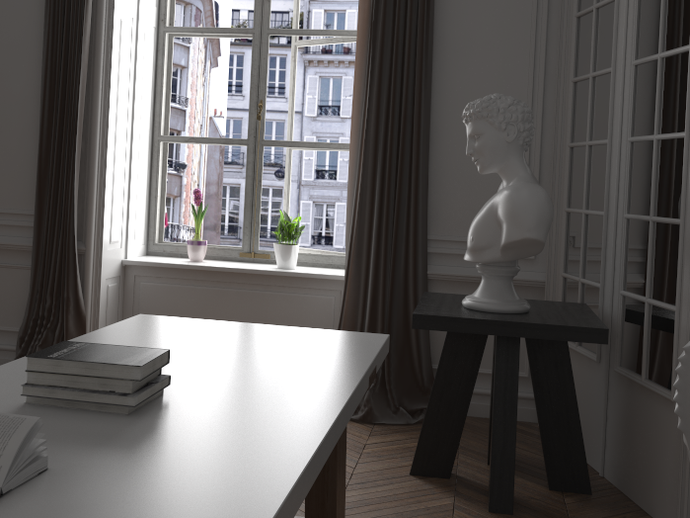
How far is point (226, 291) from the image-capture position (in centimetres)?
549

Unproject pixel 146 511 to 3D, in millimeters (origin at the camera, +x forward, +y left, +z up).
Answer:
(1348, 300, -379)

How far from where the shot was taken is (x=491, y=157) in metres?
3.66

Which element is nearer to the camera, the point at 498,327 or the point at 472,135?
the point at 498,327

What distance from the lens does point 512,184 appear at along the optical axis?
3.62 meters

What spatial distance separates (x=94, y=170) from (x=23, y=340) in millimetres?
1095

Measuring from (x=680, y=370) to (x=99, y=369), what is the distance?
1.50m

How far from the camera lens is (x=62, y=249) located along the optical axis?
5.13 meters

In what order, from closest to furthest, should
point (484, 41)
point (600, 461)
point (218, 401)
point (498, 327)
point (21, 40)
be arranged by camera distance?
point (218, 401), point (498, 327), point (600, 461), point (484, 41), point (21, 40)

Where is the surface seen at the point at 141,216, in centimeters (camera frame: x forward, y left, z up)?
(575, 135, 28)

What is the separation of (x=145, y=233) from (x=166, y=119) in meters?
0.80

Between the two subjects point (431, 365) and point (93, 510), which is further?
point (431, 365)

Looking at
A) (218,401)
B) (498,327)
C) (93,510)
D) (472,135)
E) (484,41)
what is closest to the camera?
(93,510)

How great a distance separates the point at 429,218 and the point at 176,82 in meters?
4.47

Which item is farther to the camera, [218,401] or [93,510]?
[218,401]

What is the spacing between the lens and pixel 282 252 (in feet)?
18.0

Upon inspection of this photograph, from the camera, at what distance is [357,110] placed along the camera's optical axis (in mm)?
4812

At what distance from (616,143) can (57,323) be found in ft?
10.8

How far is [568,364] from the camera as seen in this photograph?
3758 millimetres

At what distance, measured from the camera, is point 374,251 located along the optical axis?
15.9 ft

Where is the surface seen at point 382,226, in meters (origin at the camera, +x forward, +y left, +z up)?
(4.84, -0.21, 0.18)

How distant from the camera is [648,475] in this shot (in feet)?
11.9

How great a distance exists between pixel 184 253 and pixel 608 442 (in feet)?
9.94
